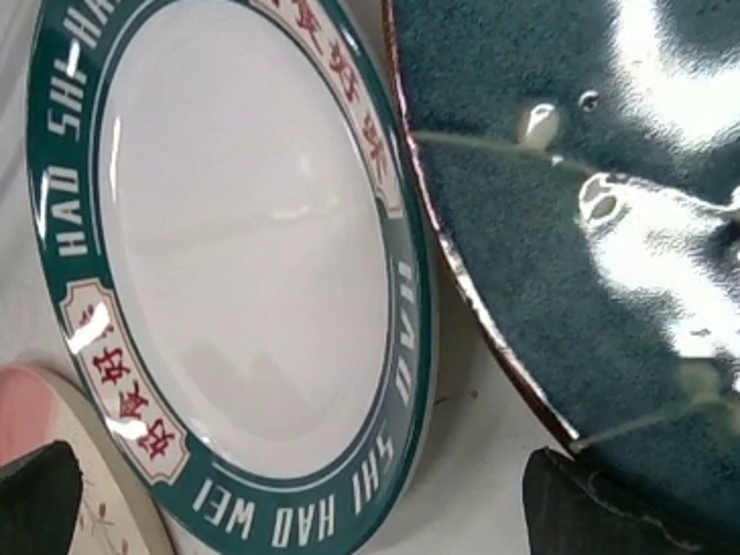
What side-to-side motion aligns the claw with the green-rimmed plate at column 226, row 206? -> Roughly 1.1 in to the left for the green-rimmed plate at column 226, row 206.
What side-to-side motion aligns the claw with the dark blue plate at column 724, row 283? -> Roughly 2.9 in to the right for the dark blue plate at column 724, row 283.
Going 9 in along the direction the fingers point: short of the green-rimmed plate at column 226, row 206 still? -> No
At what distance from the camera does the dark blue plate at column 724, row 283 appear? -> The depth is 5.3 in.
